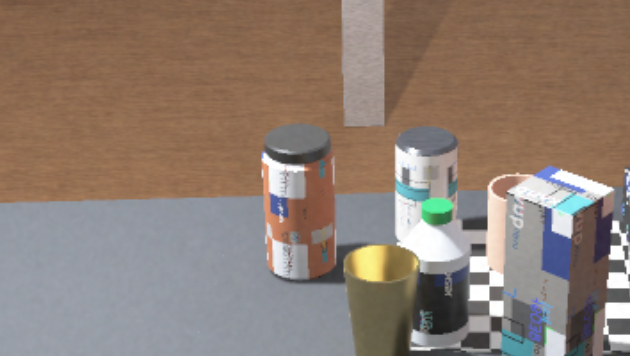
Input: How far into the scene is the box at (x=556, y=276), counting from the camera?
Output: Around 1.35 metres.
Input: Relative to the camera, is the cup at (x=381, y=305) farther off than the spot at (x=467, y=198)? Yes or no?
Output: No.
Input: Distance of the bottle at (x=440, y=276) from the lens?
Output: About 1.43 metres.
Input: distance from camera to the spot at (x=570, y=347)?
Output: Looks like 1.38 metres.
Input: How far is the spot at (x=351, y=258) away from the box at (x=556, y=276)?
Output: It's about 0.19 metres.
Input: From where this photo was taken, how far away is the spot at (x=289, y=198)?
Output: The spot at (x=289, y=198) sits about 1.54 metres away.
